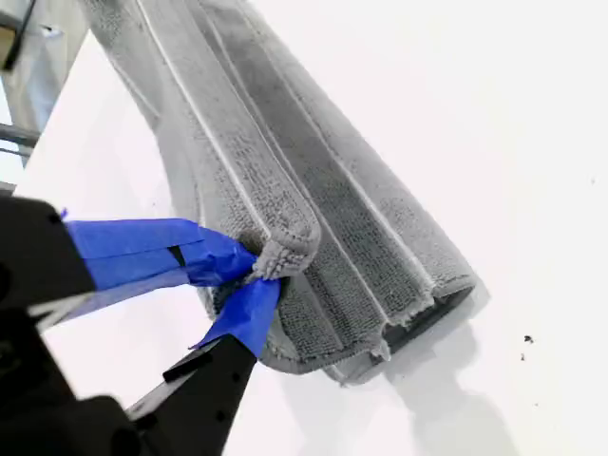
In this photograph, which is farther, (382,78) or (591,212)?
(382,78)

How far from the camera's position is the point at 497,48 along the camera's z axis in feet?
0.717

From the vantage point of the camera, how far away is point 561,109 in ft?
0.648

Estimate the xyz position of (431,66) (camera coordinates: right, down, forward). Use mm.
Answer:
(69, -90, 240)

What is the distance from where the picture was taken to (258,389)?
1.004ft

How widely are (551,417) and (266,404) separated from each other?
0.179 meters

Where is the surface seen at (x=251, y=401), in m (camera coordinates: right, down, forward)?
(-0.040, 0.125, 0.310)

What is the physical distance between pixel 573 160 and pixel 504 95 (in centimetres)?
4.6

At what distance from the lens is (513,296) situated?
20.8 cm

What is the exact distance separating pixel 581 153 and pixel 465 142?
5.3cm

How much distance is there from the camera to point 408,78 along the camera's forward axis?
0.248 meters

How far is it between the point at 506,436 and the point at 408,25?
225 mm

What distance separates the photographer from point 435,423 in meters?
0.222

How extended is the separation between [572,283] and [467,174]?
0.070m

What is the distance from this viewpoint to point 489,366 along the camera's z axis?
8.33 inches

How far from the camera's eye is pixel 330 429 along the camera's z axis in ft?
0.862

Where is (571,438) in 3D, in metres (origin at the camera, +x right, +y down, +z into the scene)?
(0.114, 0.091, 0.185)

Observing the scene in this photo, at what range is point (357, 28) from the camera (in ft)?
0.902

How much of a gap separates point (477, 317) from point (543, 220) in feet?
0.187
